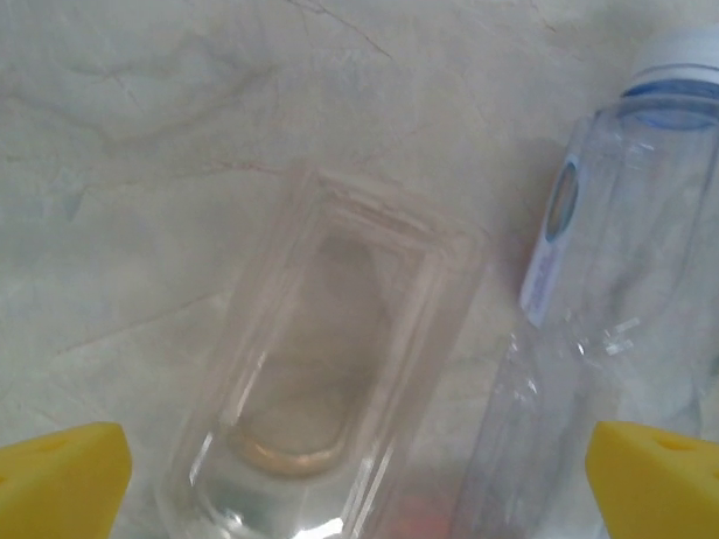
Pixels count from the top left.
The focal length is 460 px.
Operator: Could you work out the distance between the blue-capped bottle at <623, 285> and point <409, 179>? Answer in a sentence.
Robot: In the real scene, the blue-capped bottle at <623, 285> and point <409, 179> are separated by 9.0 centimeters, point to point.
Operator: Could you work out the distance between point <441, 481> and point <428, 357>? Answer in a sentence.
Robot: In the real scene, point <441, 481> and point <428, 357> are separated by 4.6 centimeters, point to point.
Operator: Could you work out the distance between point <567, 176> and point <325, 240>? Answer in a sentence.
Robot: In the real scene, point <567, 176> and point <325, 240> are separated by 9.3 centimeters, point to point.
Operator: Could you work out the distance between point <197, 277> and point <346, 133>? Answer in a sentence.
Robot: In the real scene, point <197, 277> and point <346, 133> are separated by 7.3 centimeters, point to point.
Operator: Are the camera and point <346, 133> separated by more than 10 centimeters? Write 1 for yes and 0 for no.
Robot: 1
